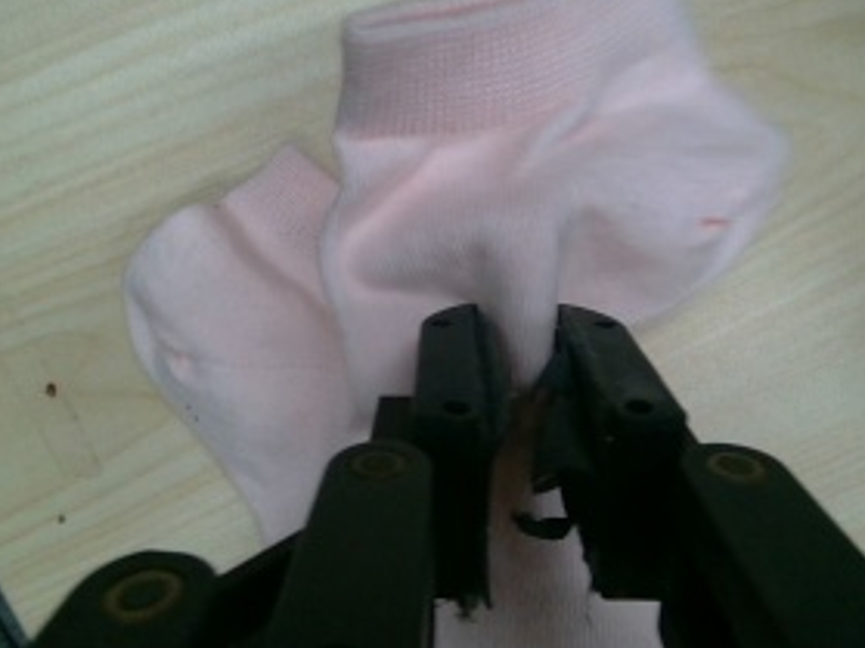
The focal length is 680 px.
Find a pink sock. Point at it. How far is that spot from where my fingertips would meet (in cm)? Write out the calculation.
Where the fingertips would meet: pixel (516, 373), depth ≈ 11.4 cm
Pink sock: pixel (562, 165), depth ≈ 13.6 cm
Forward = object depth - fingertip depth = 13.6 - 11.4 = 2.2 cm
Right of the fingertips ≈ 1.1 cm
Down from the fingertips ≈ -4.0 cm
Straight-line distance = √(forward² + right² + down²) = √(2.2² + 1.1² + (-4.0)²) = 4.7 cm
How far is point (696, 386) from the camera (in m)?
0.168
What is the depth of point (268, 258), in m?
0.148
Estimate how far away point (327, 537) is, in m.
0.061
